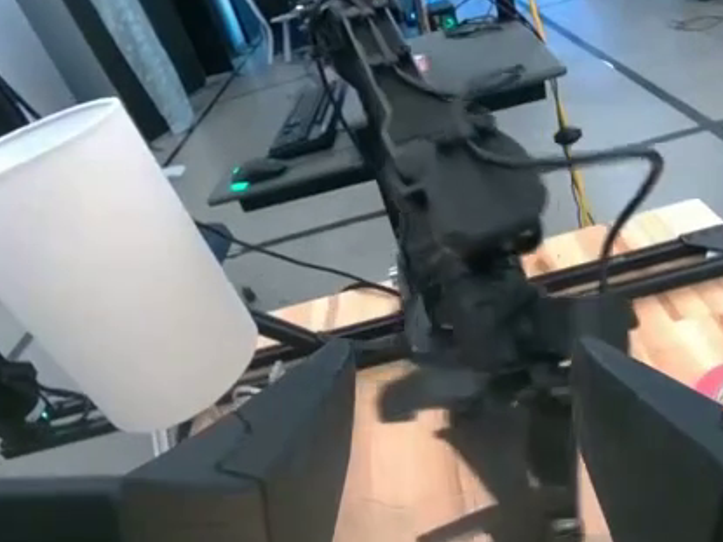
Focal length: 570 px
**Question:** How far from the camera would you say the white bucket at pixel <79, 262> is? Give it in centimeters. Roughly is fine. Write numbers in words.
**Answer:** forty-two centimetres

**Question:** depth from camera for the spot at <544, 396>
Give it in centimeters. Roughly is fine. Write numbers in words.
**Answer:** thirty-four centimetres

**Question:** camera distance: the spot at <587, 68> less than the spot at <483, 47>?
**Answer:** no

